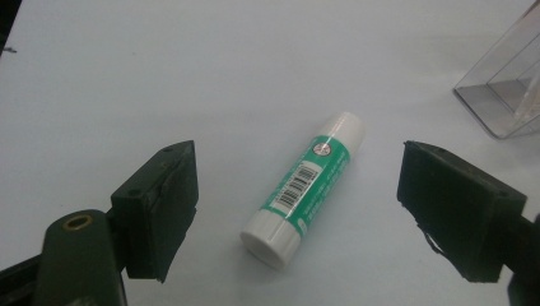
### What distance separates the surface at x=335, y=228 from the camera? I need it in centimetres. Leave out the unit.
15.3

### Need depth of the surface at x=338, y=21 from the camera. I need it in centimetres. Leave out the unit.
27.7

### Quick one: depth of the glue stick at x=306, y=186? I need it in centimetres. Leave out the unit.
13.6

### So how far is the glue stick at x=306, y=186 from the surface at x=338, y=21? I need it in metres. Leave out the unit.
0.212

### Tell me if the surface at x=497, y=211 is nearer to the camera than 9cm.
Yes

